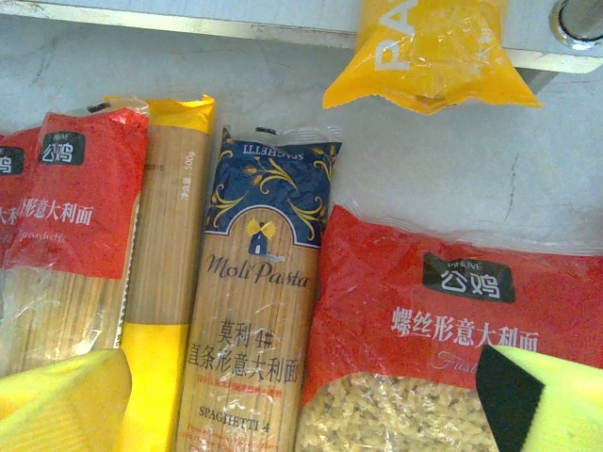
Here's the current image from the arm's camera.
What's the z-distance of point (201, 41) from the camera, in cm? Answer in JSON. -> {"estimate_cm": 28.2}
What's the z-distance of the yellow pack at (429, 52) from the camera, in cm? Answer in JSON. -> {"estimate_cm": 15.9}
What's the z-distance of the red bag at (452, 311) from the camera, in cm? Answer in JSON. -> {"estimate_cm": 19.5}
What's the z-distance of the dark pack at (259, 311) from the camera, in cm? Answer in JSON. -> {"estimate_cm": 22.5}
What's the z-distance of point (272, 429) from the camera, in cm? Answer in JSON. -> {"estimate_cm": 21.8}
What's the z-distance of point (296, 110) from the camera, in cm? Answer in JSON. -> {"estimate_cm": 26.7}
